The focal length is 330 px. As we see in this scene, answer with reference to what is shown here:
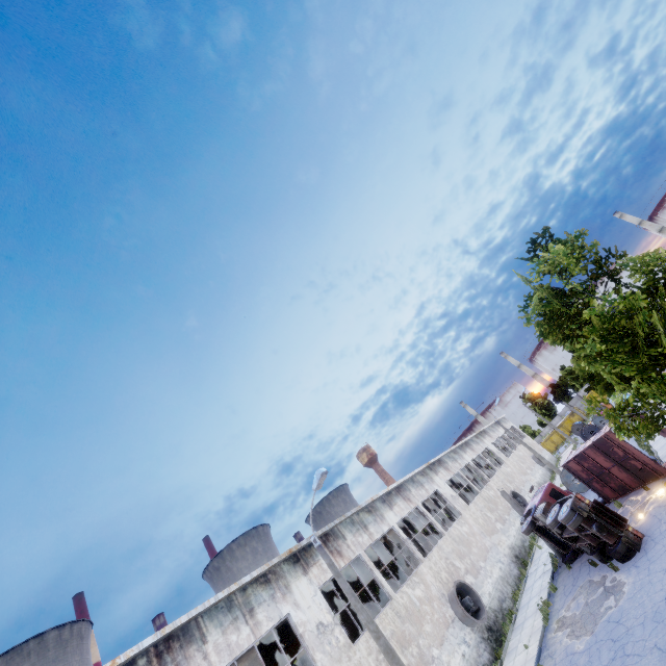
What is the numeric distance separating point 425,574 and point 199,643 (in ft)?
44.5

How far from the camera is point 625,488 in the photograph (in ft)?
65.7

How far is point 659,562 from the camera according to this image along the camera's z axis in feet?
42.0

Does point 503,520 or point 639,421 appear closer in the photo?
point 639,421

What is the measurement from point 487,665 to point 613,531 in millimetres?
9675

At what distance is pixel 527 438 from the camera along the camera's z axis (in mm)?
54938

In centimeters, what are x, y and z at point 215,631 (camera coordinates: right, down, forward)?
(-448, 1142, 1275)

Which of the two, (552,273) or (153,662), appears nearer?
(552,273)

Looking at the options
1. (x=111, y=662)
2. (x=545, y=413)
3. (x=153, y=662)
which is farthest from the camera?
(x=545, y=413)

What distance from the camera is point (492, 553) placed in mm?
25219

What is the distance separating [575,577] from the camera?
17625 millimetres

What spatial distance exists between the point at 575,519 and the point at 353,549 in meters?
11.4

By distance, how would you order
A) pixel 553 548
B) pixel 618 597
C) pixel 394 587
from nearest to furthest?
1. pixel 618 597
2. pixel 553 548
3. pixel 394 587

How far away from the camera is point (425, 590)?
1922 cm

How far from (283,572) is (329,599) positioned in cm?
2125

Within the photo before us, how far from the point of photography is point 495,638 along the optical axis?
1891cm

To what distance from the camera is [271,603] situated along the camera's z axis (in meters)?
14.6

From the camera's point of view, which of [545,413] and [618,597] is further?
[545,413]

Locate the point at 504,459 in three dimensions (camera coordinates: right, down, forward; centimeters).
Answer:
(2170, 1603, 4222)

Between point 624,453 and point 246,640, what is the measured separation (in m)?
21.5

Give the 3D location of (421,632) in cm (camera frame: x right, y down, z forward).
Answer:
(453, 1525, 1697)

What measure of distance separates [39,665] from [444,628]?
9261 cm

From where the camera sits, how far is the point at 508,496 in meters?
23.6
